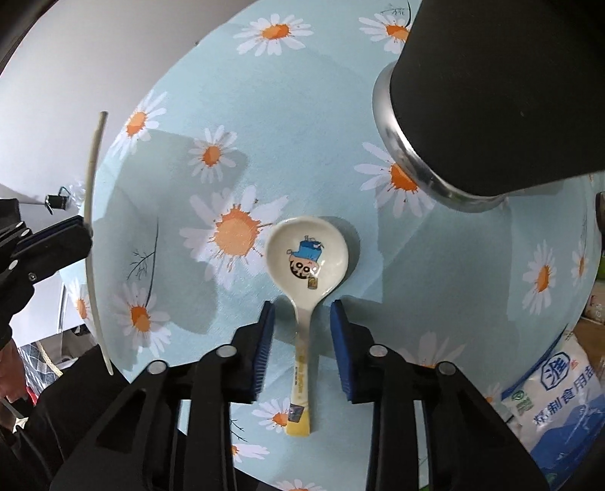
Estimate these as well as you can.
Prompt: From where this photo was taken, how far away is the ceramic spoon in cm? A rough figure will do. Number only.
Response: 11

